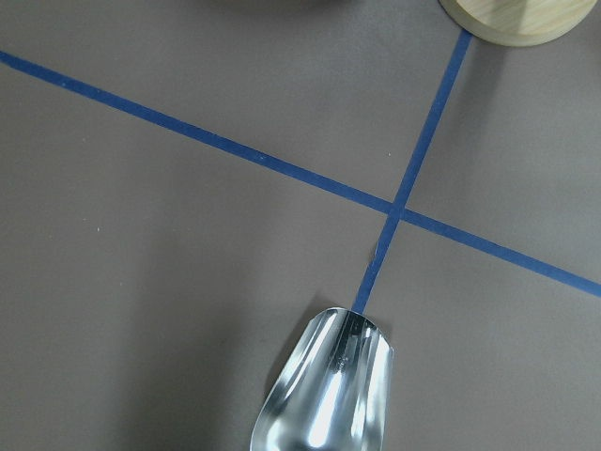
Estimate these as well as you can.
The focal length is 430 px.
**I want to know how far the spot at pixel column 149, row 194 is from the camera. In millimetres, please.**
350mm

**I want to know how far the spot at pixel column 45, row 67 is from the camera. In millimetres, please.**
348mm

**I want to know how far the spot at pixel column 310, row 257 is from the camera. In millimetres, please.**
354mm

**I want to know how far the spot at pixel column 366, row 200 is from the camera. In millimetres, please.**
355mm

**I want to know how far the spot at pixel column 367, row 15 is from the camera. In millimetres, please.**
354mm

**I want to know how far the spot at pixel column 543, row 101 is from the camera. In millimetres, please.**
359mm

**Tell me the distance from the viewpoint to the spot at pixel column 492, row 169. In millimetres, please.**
358mm

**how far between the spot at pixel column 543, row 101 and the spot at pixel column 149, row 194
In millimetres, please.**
332mm

